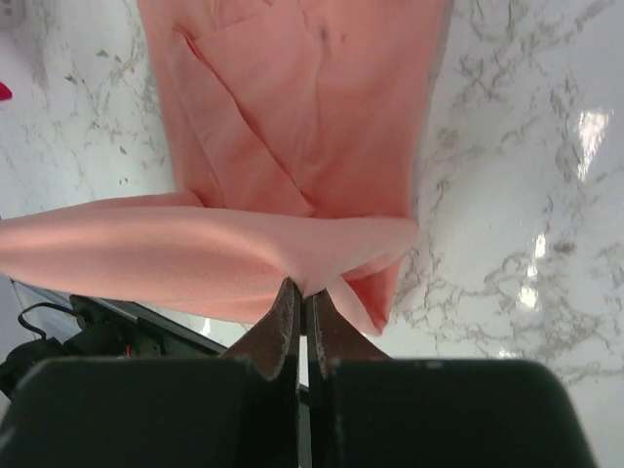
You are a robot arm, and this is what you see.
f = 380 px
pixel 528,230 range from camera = 23.5 cm
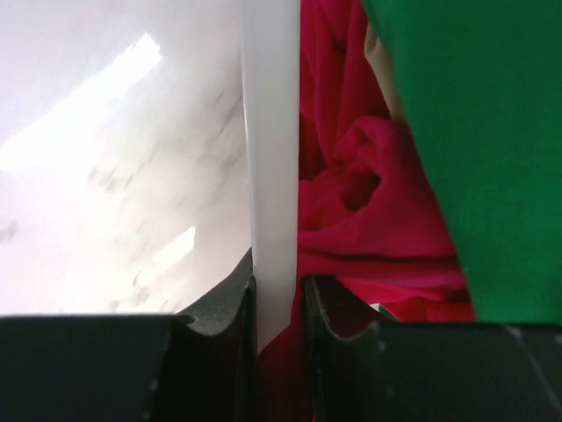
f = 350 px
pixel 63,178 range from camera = 17.6 cm
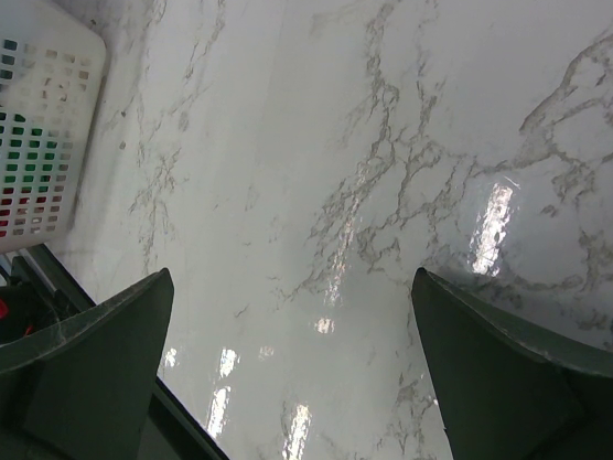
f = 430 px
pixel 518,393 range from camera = 8.2 cm
